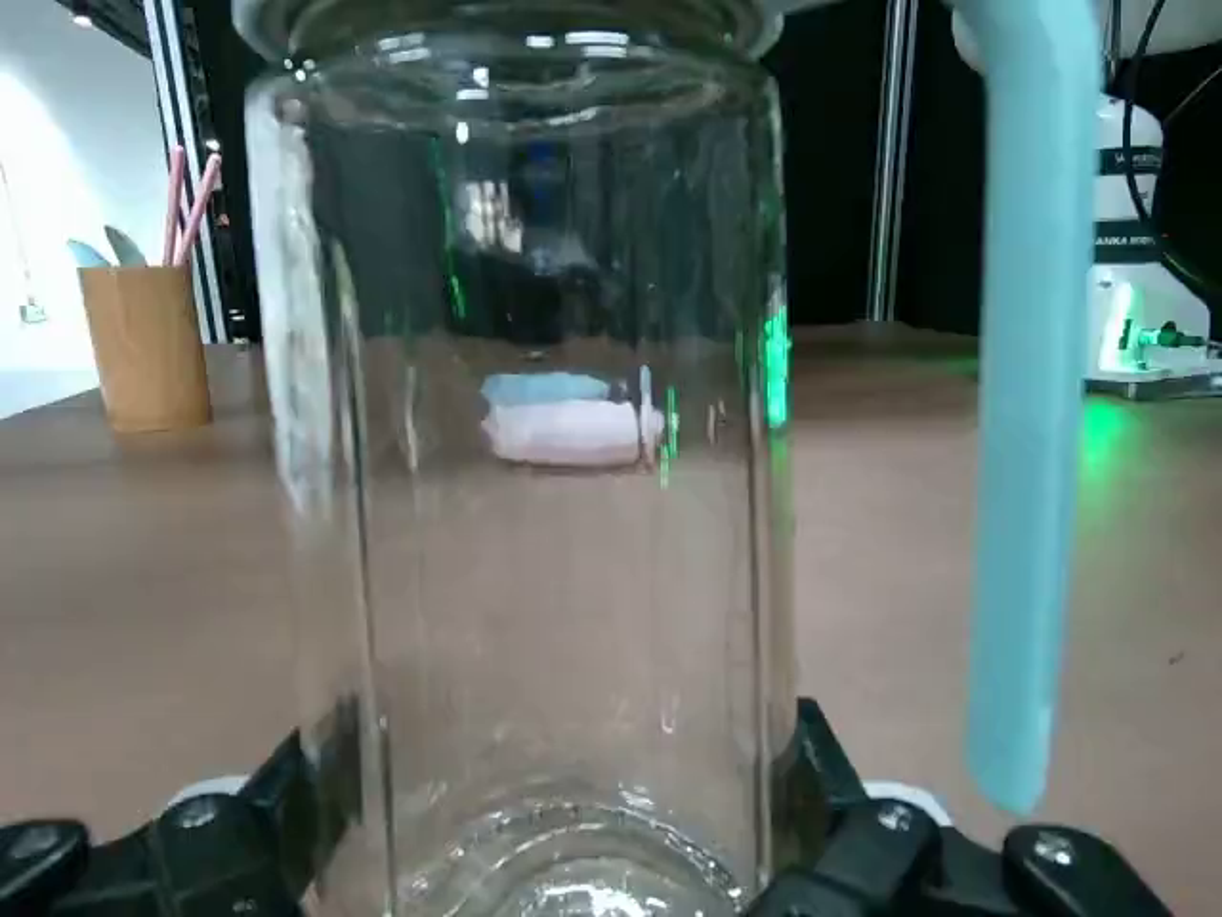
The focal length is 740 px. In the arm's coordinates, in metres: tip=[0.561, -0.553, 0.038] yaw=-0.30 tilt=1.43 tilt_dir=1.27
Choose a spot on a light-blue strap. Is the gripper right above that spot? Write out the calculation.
Light-blue strap: at (1041, 56)
Where the gripper would land: (584, 861)
Error right in the image ~ 0.059 m
Error up in the image ~ -0.049 m, after correcting for the viewing angle (in raw pixels, the point is above the landing spot)
Image right, in the arm's axes = (cos(yaw), sin(yaw)) = (cos(-0.30), sin(-0.30)) = (0.955, -0.296)
Image up, in the arm's axes = (-sin(yaw), cos(yaw)) = (0.296, 0.955)
Move = error right * image right + error up * image up = 0.059 * (0.955, -0.296) + (-0.049) * (0.296, 0.955) = (0.042, -0.064) m
Target = tip + move = (0.561, -0.553) + (0.042, -0.064) = (0.603, -0.617) m
Distance to move = sqrt(0.042**2 + (-0.064)**2) = 0.077 m
Lined up (within 0.02 m)? 0.077 >= 0.02, so no
